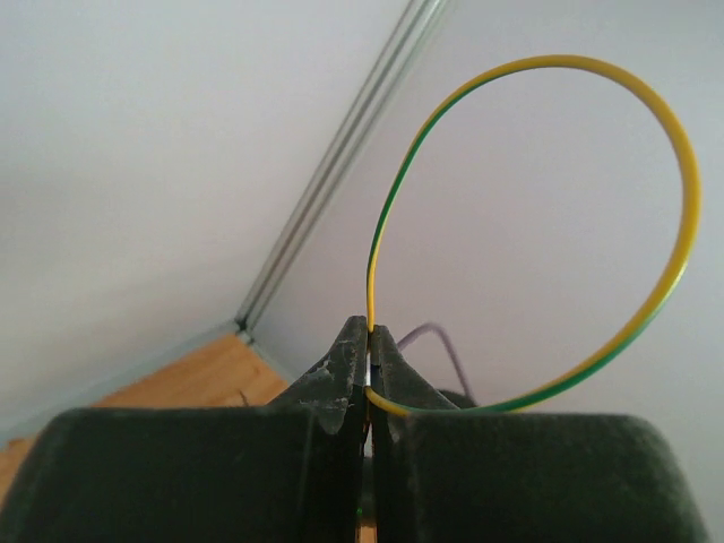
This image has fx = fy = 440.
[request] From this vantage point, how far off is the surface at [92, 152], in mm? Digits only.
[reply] 351
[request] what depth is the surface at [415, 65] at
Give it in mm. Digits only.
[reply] 623
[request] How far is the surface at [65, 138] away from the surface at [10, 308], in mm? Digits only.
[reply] 173
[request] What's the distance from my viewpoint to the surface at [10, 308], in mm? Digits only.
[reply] 389
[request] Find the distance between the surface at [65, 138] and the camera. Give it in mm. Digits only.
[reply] 325
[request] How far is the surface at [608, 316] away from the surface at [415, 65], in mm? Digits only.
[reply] 437
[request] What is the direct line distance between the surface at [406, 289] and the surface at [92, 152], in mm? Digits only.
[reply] 475
